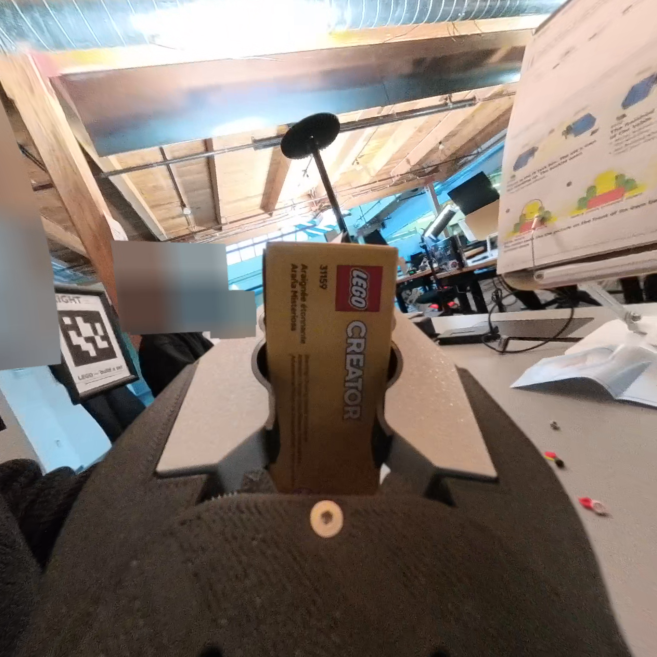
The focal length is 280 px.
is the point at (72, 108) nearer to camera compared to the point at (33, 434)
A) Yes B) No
A) Yes
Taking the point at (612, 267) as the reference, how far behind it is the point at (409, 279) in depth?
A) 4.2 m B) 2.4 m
B) 2.4 m
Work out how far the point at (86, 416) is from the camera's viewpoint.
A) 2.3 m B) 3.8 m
B) 3.8 m
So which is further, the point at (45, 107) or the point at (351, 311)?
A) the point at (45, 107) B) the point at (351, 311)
A) the point at (45, 107)
